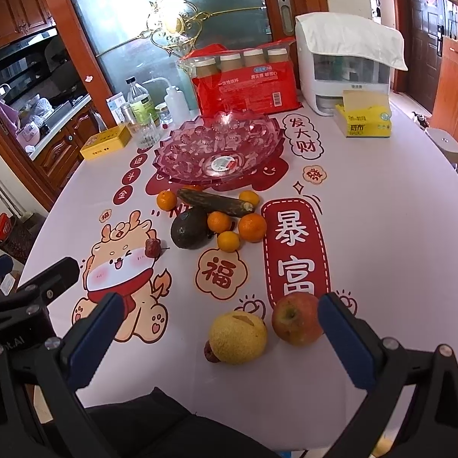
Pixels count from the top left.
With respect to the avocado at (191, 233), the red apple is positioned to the right in the frame.
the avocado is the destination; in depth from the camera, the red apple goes farther
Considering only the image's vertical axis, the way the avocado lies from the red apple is up.
